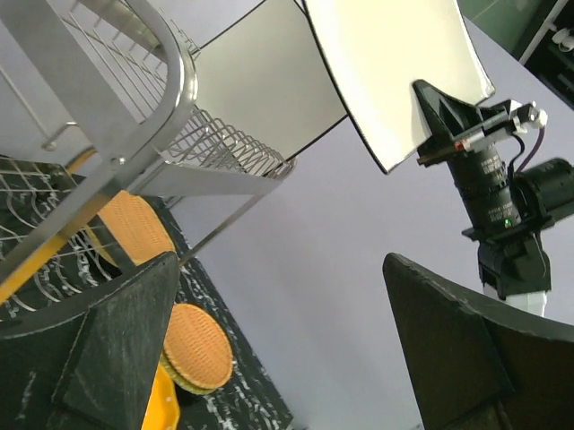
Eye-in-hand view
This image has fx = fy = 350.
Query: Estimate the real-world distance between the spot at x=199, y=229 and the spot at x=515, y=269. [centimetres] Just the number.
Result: 80
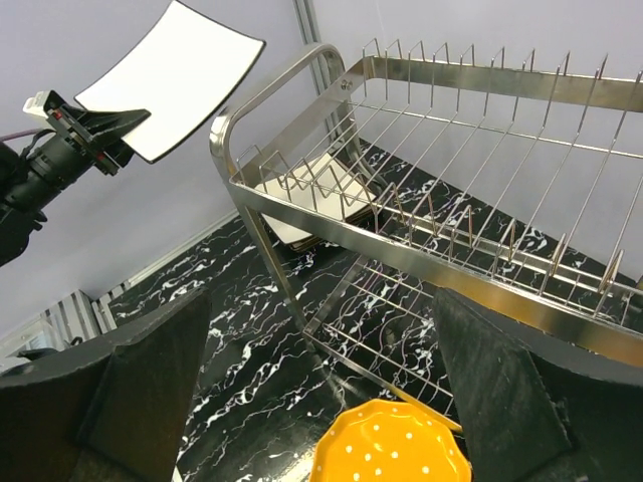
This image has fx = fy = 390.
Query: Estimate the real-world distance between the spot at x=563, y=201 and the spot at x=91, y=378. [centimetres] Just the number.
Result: 70
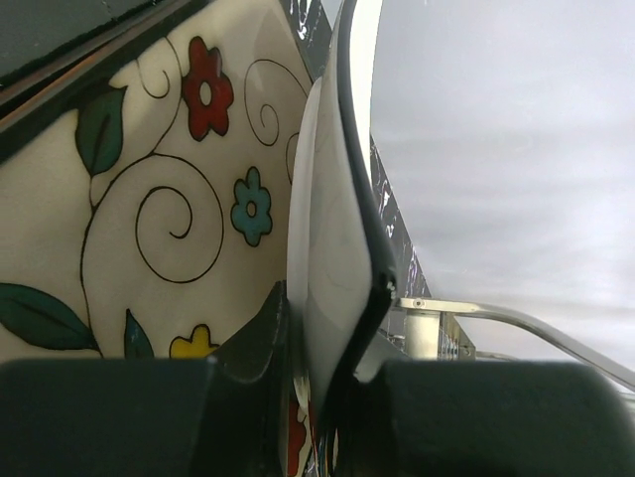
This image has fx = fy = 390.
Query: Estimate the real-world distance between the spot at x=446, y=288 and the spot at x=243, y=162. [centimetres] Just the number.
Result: 56
